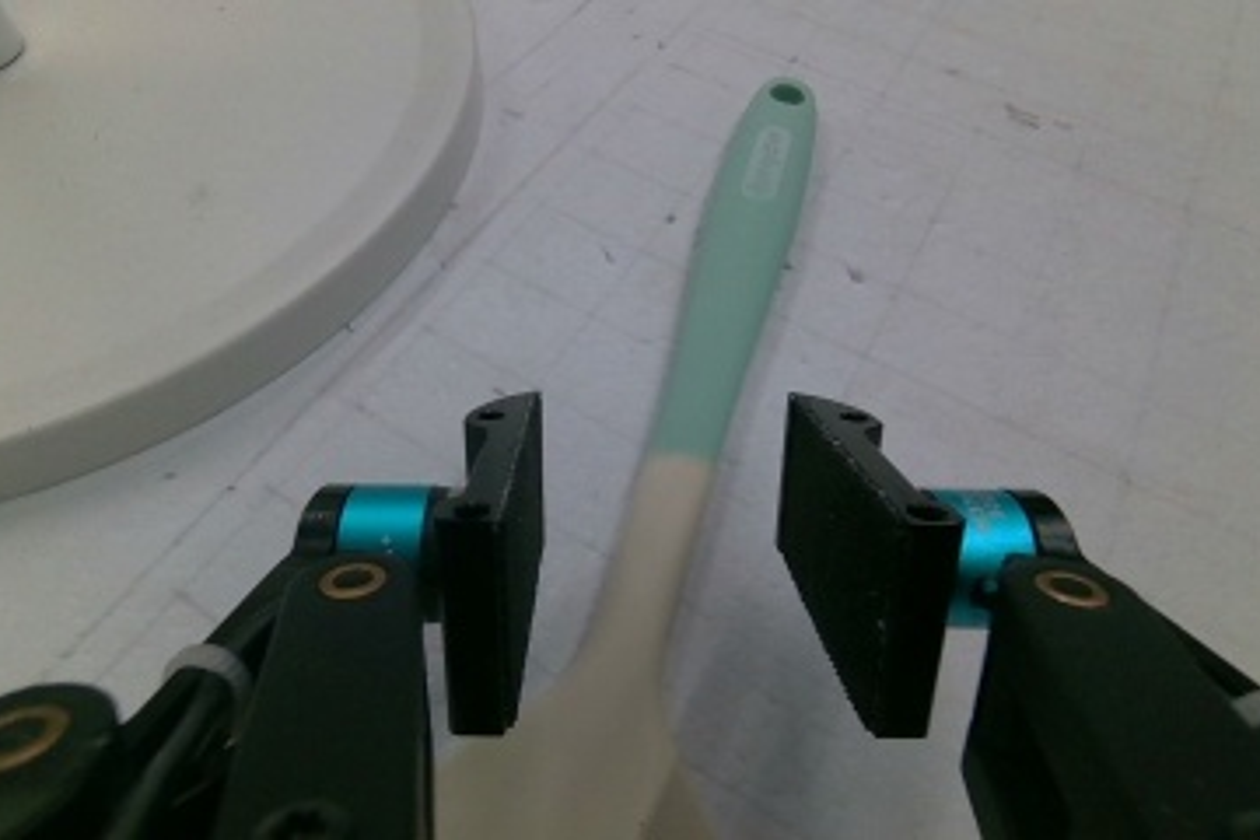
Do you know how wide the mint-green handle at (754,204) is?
Approx. 1.6cm

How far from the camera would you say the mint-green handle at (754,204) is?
Approx. 15.7cm

